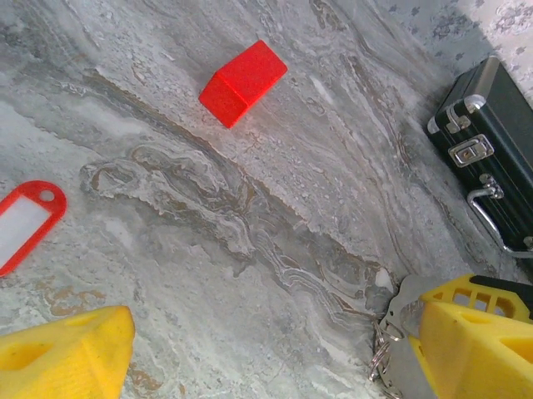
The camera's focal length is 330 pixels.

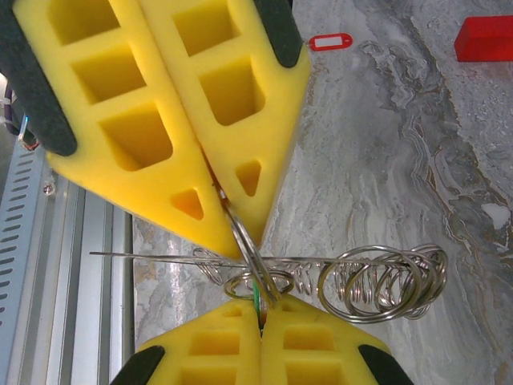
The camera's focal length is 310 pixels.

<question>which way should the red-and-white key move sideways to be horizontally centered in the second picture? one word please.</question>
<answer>left</answer>
